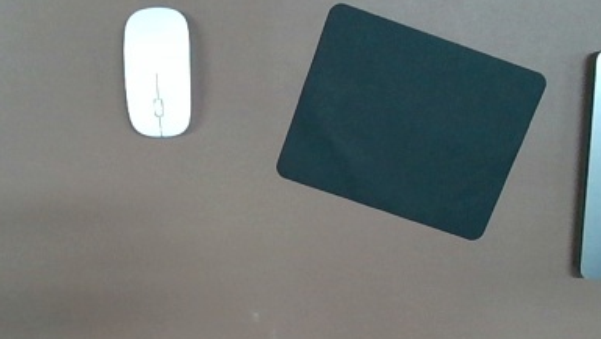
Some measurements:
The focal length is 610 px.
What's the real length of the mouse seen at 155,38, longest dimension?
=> Maybe 113 mm.
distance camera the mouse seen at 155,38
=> 527 mm or so.
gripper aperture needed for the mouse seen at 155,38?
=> It's about 56 mm across.
